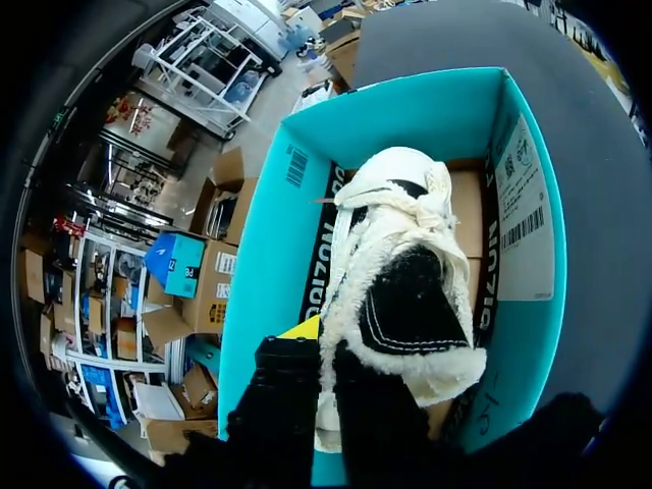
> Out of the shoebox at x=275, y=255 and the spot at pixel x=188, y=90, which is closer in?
shoebox at x=275, y=255
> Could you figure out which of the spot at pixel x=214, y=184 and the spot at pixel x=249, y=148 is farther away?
spot at pixel x=249, y=148
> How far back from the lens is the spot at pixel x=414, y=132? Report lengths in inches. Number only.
7.0
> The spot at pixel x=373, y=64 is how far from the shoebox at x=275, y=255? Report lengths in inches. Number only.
18.5
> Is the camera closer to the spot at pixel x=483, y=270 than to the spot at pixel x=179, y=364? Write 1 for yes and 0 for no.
1
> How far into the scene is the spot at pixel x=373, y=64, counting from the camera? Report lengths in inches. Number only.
14.3
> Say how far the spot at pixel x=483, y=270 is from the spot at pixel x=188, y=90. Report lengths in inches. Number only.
134.1
